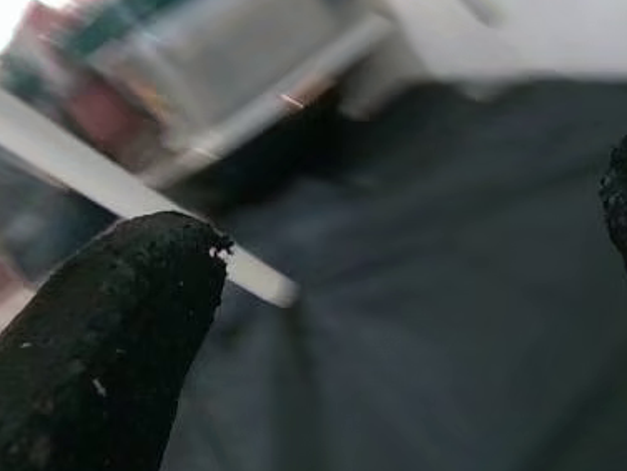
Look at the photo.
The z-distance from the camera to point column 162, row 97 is 82.5 cm.
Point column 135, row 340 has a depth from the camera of 7.5 cm.
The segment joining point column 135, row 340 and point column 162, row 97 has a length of 79.0 cm.
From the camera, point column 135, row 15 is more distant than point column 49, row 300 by 73.1 cm.
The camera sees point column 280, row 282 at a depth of 65.5 cm.
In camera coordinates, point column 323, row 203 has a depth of 78.3 cm.
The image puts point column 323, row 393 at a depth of 50.1 cm.
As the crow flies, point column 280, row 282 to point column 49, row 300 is 58.3 cm.
